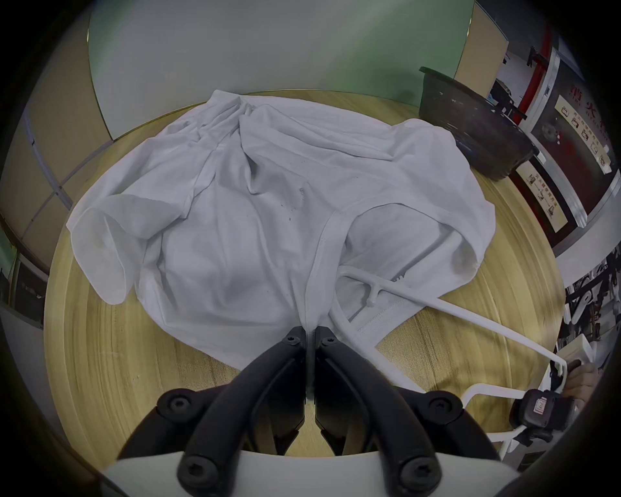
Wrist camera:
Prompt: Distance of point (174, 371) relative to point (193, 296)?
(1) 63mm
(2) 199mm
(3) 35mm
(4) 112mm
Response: (1)

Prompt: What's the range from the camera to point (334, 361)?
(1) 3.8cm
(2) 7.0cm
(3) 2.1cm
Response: (2)

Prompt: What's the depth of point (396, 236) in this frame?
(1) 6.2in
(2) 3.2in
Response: (1)

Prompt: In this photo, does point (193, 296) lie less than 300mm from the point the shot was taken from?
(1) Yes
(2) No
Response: (1)

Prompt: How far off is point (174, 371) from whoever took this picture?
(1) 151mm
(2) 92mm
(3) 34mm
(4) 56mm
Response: (2)

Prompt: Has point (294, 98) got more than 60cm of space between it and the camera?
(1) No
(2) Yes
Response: (1)

